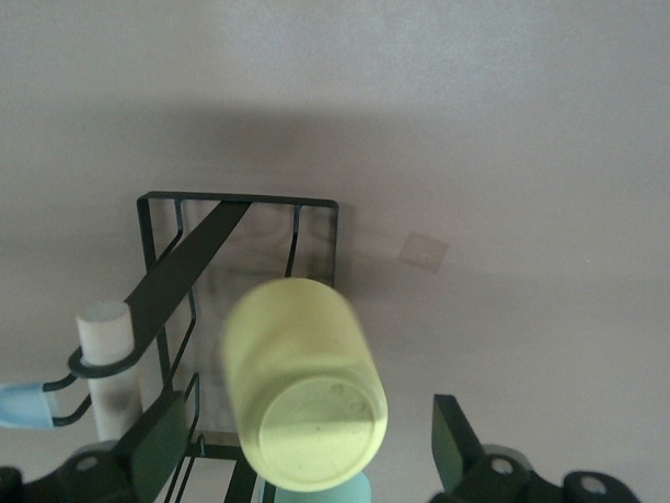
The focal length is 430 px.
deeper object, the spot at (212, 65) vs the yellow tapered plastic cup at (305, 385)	the spot at (212, 65)
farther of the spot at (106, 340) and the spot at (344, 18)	the spot at (344, 18)
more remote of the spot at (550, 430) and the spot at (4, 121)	the spot at (550, 430)
